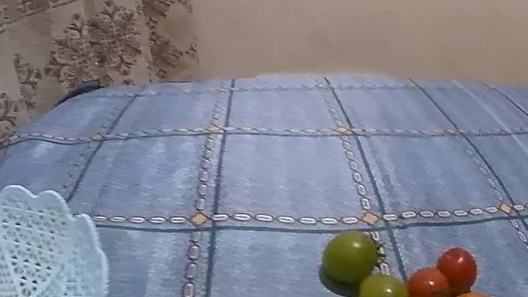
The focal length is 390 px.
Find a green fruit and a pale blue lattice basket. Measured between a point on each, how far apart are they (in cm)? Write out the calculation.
Green fruit: at (351, 253), depth ≈ 22.3 cm
Pale blue lattice basket: at (35, 256), depth ≈ 23.8 cm
Gap in the image plane ≈ 20.5 cm
Depth gap = 23.8 - 22.3 = 1.5 cm
Distance = √(gap in the image plane² + depth gap²) = √(20.5² + 1.5²) = 20.6 cm
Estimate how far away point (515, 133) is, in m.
0.357
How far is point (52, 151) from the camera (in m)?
0.376
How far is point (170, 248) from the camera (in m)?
0.268
